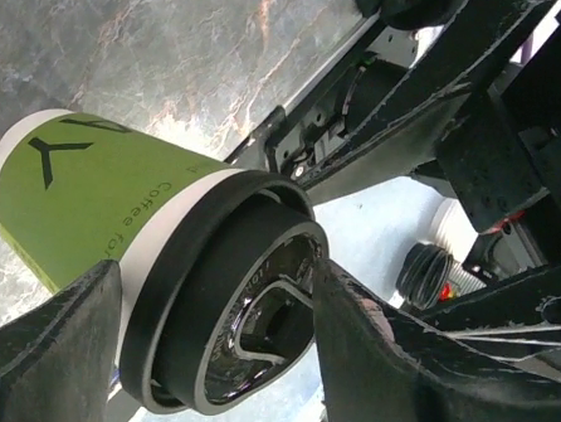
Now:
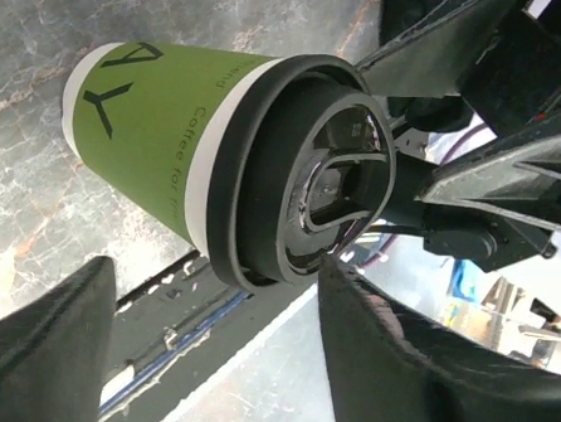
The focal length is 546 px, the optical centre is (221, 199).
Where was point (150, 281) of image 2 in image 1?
hidden
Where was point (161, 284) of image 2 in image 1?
hidden
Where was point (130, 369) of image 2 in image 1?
hidden
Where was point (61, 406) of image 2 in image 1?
on the gripper
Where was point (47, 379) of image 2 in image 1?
on the gripper
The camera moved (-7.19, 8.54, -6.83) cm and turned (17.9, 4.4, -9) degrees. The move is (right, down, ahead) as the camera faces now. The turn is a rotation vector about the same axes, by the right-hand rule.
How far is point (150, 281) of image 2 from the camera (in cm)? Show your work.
Match in image 1: hidden, so can't triangulate
Depth ≈ 32.7 cm
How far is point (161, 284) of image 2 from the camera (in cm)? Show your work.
Match in image 1: hidden, so can't triangulate
Depth ≈ 33.5 cm
